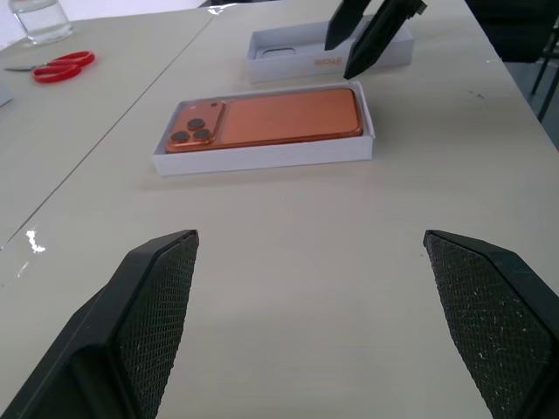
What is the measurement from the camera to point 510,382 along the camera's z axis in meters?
0.065

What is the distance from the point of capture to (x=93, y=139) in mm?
348

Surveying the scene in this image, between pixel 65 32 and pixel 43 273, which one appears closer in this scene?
pixel 43 273

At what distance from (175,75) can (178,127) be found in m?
0.178

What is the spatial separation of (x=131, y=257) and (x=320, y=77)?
0.345 m

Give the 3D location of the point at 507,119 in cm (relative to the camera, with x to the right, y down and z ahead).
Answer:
(19.0, -7.6, 28.2)

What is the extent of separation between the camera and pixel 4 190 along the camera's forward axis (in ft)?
1.007

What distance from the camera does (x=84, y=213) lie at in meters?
0.268

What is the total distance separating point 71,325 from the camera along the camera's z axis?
0.060 metres

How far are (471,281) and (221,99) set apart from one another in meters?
0.293

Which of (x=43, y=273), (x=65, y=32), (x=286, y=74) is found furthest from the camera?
(x=65, y=32)

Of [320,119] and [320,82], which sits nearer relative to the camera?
[320,119]

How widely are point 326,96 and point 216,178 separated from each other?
120mm

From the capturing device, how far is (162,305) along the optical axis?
0.074 m

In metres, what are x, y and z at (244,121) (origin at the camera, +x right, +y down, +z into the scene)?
(-0.029, -0.075, 0.289)

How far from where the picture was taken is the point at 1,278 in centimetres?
23.1

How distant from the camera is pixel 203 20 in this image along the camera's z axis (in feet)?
1.948

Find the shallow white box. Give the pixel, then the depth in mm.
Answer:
[262,158], 270 mm
